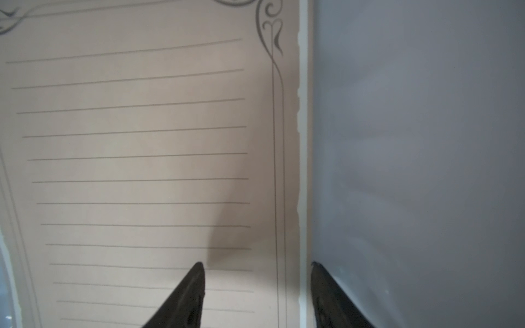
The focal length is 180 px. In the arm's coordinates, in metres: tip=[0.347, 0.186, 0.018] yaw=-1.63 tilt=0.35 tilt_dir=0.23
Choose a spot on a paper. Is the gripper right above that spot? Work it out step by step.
Paper: pixel (150, 148)
Where the gripper would land: (257, 268)
Error right in the image ≈ -0.055 m
Error up in the image ≈ 0.058 m
Image right, in the arm's axes = (cos(yaw), sin(yaw)) = (cos(-1.63), sin(-1.63)) = (-0.059, -0.998)
Image up, in the arm's axes = (-sin(yaw), cos(yaw)) = (0.998, -0.059)
Move = error right × image right + error up × image up = -0.055 × (-0.059, -0.998) + 0.058 × (0.998, -0.059) = (0.061, 0.051) m
New position = tip + move = (0.347, 0.186) + (0.061, 0.051) = (0.408, 0.237) m
Length of the move = √(0.061² + 0.051²) = 0.080 m
Lined up (within 0.02 m)? 0.080 ≥ 0.02, so no
